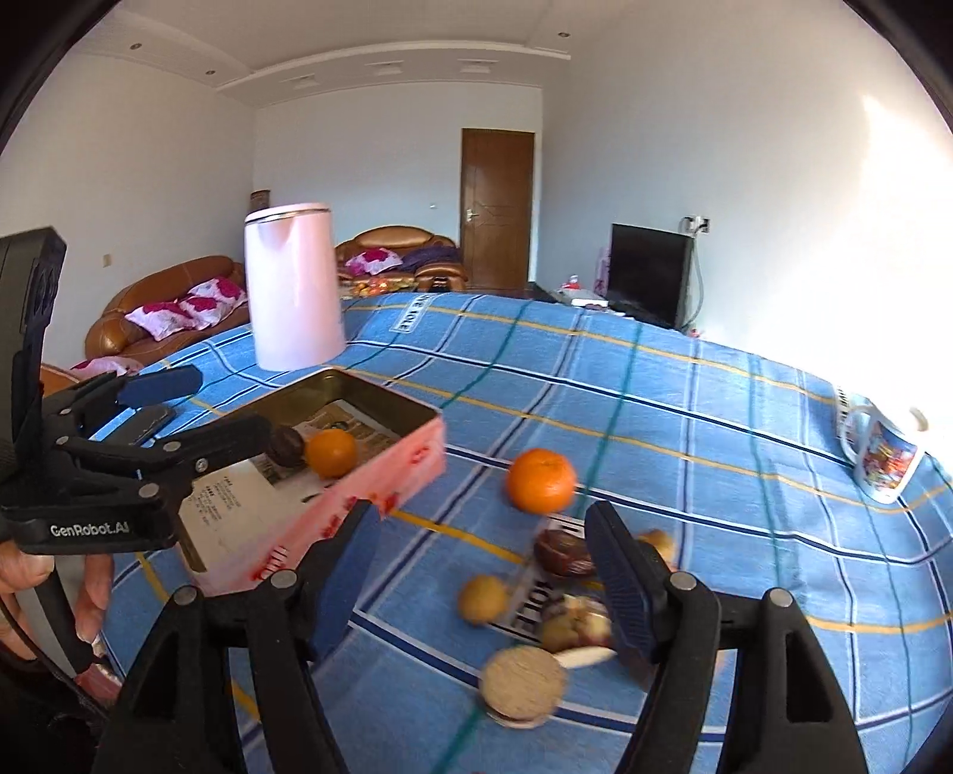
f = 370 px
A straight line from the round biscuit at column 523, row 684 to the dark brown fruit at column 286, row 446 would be 238 mm long.
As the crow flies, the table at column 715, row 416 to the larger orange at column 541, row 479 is 245 mm.
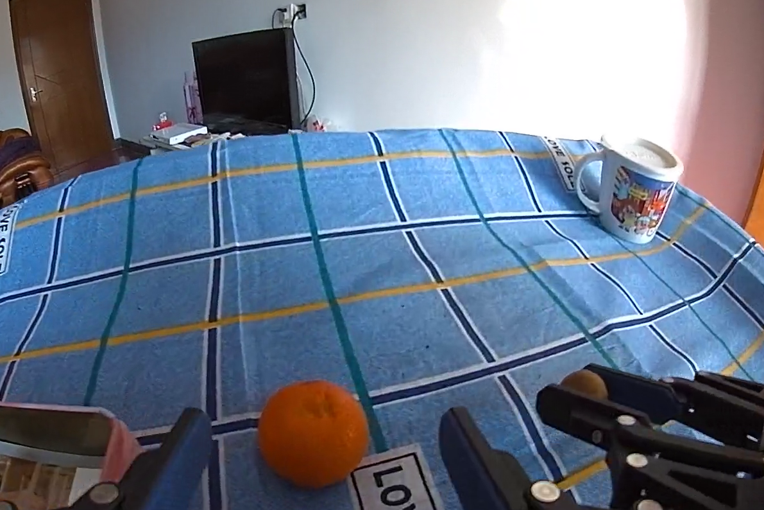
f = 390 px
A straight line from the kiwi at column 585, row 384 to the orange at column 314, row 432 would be 121 mm long.
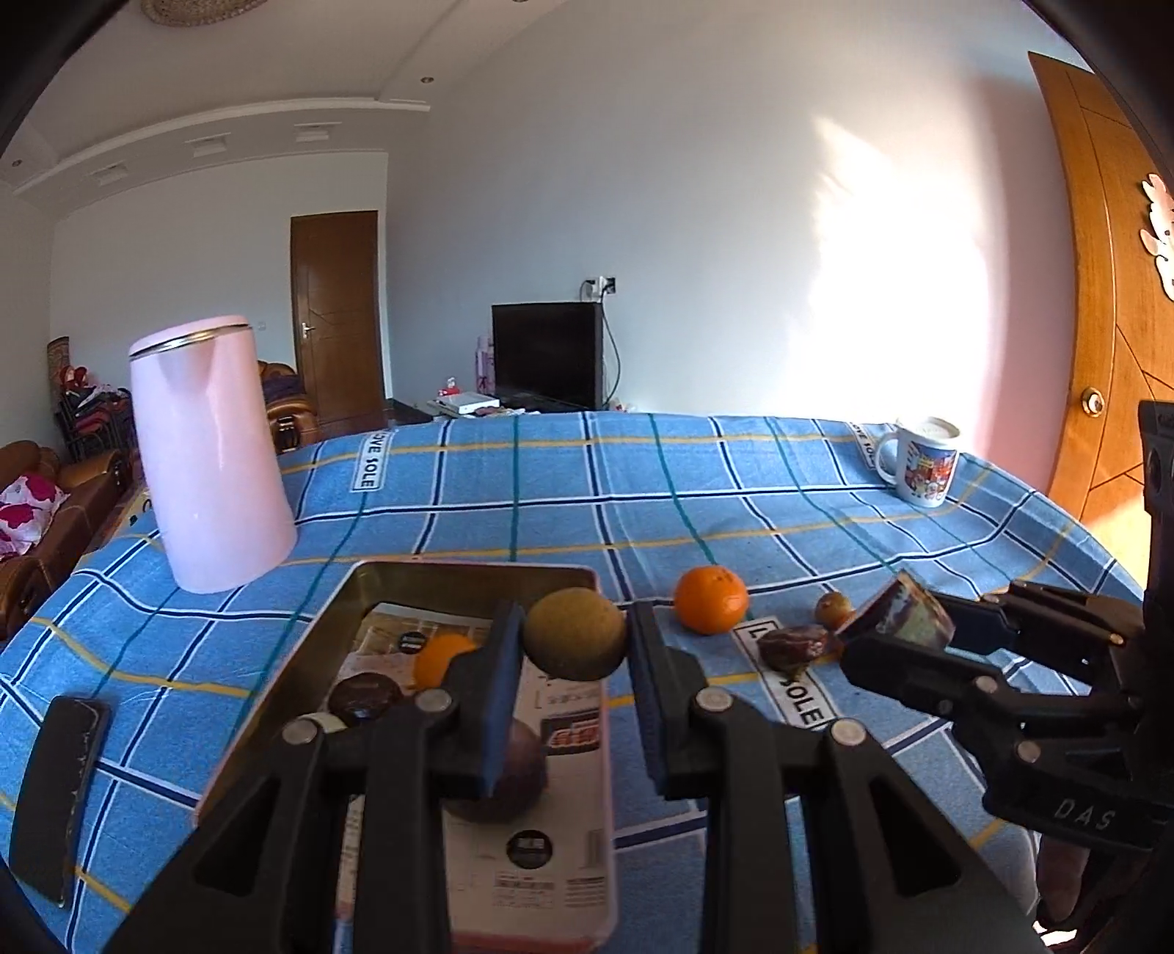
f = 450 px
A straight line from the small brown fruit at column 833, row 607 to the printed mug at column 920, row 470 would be 317 mm long.
